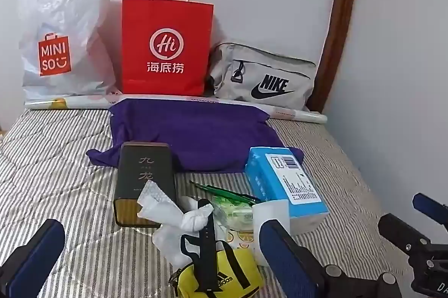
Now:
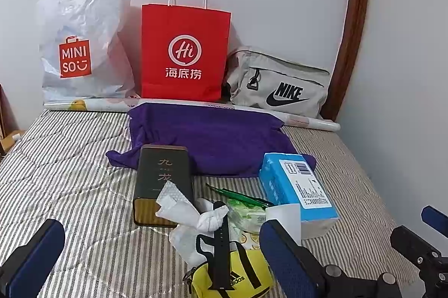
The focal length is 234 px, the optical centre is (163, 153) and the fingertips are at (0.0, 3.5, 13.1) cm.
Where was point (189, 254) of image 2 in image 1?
[174, 255]
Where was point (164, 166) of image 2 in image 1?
[145, 164]
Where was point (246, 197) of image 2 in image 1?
[231, 193]
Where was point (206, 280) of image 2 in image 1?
[193, 282]
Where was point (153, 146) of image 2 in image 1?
[133, 144]
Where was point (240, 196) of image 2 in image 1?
[225, 193]
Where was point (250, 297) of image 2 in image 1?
out of view
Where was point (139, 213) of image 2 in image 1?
[120, 214]
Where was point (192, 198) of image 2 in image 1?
[175, 196]
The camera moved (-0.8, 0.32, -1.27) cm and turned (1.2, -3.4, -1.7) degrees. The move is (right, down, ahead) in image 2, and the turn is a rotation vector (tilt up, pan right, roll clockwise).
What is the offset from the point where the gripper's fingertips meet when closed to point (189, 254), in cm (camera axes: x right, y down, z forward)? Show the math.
Same point in image 1: (174, 255)
Lens distortion: small
With the camera's turn undone = (174, 255) rotated by (-1.2, 3.4, 1.7) degrees = (185, 262)
Parallax in y = 262 - 254 = 8 px, too small to triangulate
Estimated depth ≈ 27.1 cm
Right of the camera ≈ 3.4 cm
Down from the camera ≈ 12.5 cm
From the fingertips = (right, down, depth) - fingertips = (3.4, 12.5, 27.1) - (0.0, 3.5, 13.1) = (3.4, 9.0, 14.0) cm
Between the fingers? no
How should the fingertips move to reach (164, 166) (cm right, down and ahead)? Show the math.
Same point in image 1: (145, 164)
Lens distortion: small
With the camera's turn undone = (145, 164) rotated by (-1.2, 3.4, 1.7) degrees = (159, 169)
Parallax in x = 159 - 164 = -5 px, too small to triangulate
Estimated depth ≈ 34.2 cm
Right of the camera = (x - centre x) · depth / focal length = (164 - 163) · 34.2 / 234 = 0.1 cm
Down from the camera = (y - centre y) · depth / focal length = (166 - 153) · 34.2 / 234 = 1.9 cm
From the fingertips = (right, down, depth) - fingertips = (0.1, 1.9, 34.2) - (0.0, 3.5, 13.1) = (0.1, -1.6, 21.1) cm
Between the fingers? no
